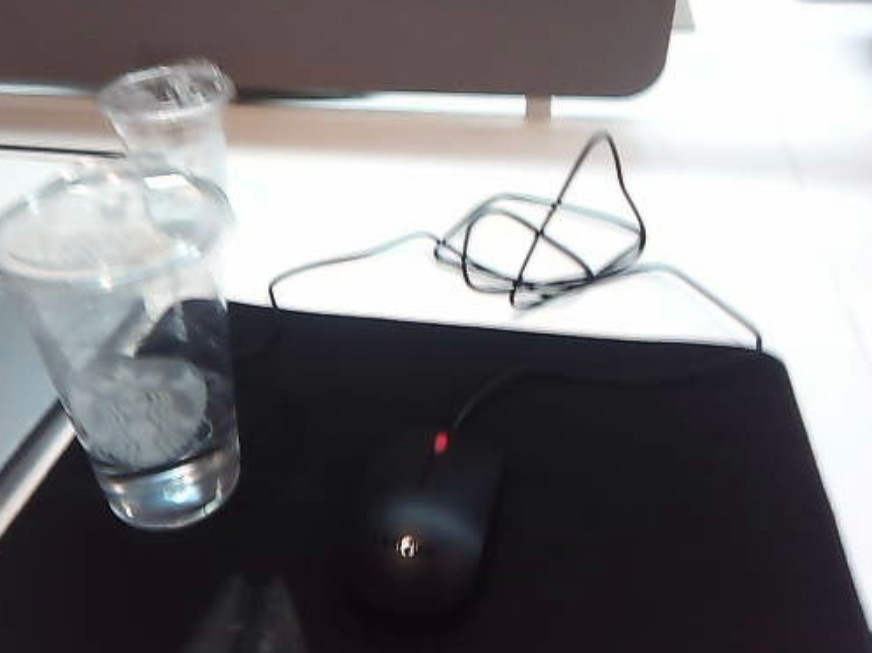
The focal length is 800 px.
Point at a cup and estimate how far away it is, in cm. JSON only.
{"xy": [104, 257], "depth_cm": 28.7}
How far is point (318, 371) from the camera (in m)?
0.450
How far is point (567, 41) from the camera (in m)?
0.684
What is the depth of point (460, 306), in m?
0.500
